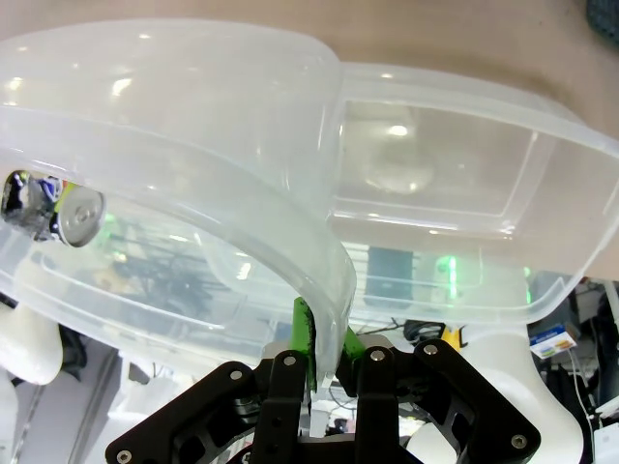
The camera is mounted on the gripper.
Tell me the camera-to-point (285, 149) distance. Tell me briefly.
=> From where the picture was taken, point (285, 149) is about 32 centimeters away.
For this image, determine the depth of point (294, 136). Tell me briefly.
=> Point (294, 136) appears at a camera distance of 31 centimeters.
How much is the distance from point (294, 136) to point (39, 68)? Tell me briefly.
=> Point (294, 136) and point (39, 68) sit about 31 centimeters from each other.
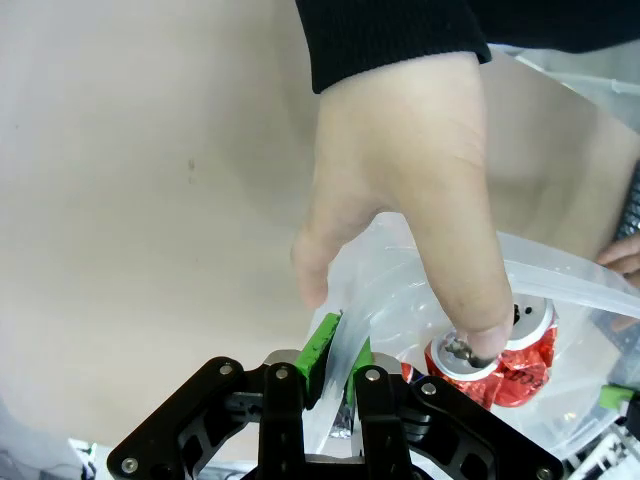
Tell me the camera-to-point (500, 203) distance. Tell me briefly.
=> From where the picture was taken, point (500, 203) is about 32 centimeters away.
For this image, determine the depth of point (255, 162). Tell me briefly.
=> Point (255, 162) appears at a camera distance of 30 centimeters.
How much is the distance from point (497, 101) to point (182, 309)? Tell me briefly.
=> Point (497, 101) and point (182, 309) sit about 35 centimeters from each other.
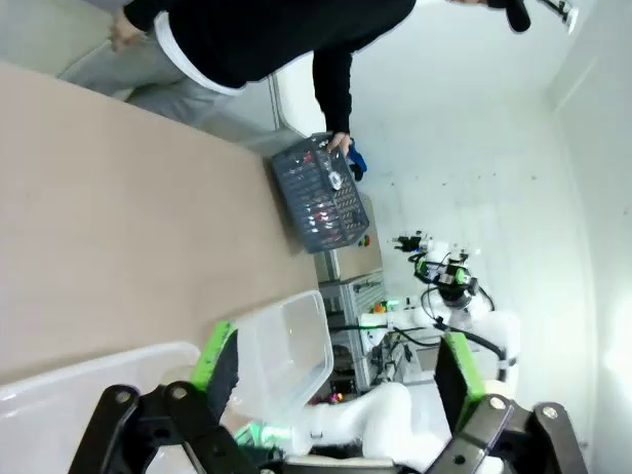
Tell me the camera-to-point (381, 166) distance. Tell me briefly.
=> From where the picture was taken, point (381, 166) is about 310 centimeters away.
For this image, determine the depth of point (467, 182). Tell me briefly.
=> Point (467, 182) appears at a camera distance of 284 centimeters.
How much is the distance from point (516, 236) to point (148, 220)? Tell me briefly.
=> Point (516, 236) and point (148, 220) sit about 282 centimeters from each other.
